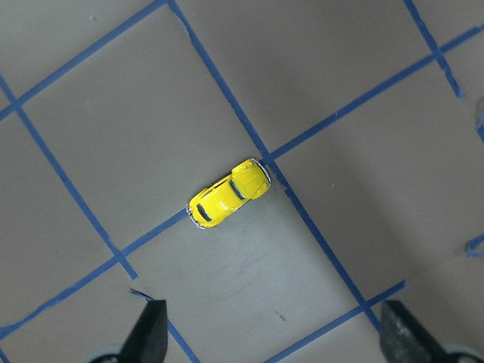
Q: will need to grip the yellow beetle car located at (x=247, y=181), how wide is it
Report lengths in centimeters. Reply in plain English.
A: Measured across, the yellow beetle car located at (x=247, y=181) comes to 4.2 centimeters.
